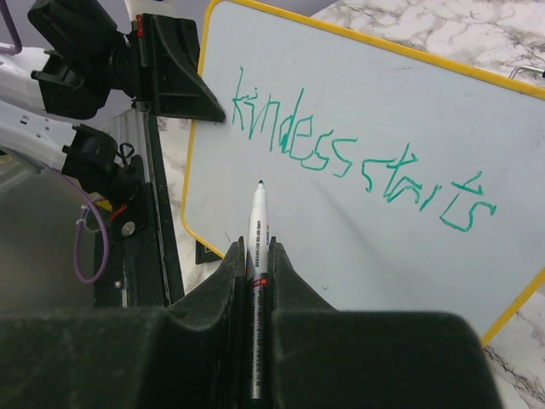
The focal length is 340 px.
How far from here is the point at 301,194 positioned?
32.1cm

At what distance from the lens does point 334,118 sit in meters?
0.272

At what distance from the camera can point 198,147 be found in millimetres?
390

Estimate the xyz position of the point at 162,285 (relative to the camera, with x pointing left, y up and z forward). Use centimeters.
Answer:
(17.2, -12.0, 50.8)

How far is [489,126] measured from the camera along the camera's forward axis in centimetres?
20.8

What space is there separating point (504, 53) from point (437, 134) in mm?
412

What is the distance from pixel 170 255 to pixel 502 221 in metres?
0.454

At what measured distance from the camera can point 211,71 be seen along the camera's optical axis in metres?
0.335

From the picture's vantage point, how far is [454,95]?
21.4 centimetres

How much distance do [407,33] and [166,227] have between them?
1.829 feet

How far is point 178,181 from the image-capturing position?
620mm

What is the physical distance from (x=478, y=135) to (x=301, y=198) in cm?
15.6

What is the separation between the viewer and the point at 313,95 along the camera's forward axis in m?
0.275

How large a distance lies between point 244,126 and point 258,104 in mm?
30

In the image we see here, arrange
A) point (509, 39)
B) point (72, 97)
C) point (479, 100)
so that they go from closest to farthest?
point (479, 100) → point (72, 97) → point (509, 39)

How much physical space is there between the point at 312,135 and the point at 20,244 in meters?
0.702

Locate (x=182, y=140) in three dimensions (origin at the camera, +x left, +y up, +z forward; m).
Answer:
(0.189, 0.135, 0.682)

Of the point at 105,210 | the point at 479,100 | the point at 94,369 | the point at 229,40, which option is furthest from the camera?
the point at 105,210

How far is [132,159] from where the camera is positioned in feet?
2.285

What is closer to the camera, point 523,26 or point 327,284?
point 327,284

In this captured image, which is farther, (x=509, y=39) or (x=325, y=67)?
(x=509, y=39)

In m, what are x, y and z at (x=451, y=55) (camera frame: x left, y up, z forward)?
(-0.290, 0.246, 0.541)

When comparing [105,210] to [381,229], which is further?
[105,210]
